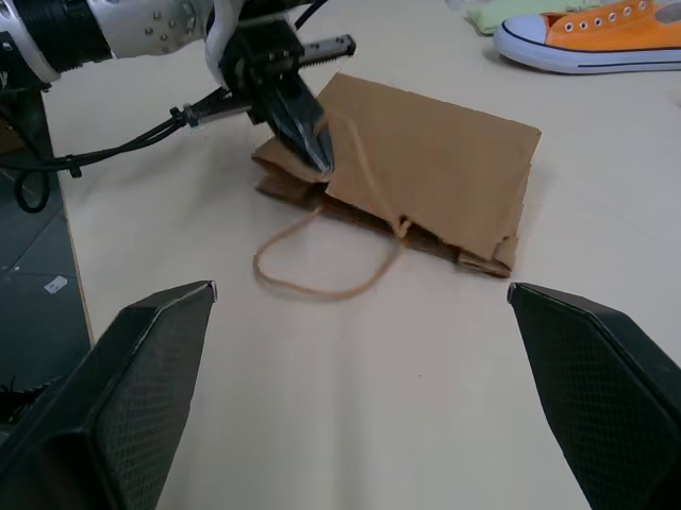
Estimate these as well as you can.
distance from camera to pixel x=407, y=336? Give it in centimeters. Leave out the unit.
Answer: 24.2
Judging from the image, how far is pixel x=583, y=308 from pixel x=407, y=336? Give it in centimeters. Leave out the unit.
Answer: 17.0
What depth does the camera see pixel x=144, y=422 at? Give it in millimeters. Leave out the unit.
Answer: 65
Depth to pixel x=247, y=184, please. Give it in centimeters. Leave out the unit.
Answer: 33.2
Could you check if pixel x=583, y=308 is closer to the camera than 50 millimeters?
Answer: nope
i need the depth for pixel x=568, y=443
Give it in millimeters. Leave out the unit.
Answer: 77
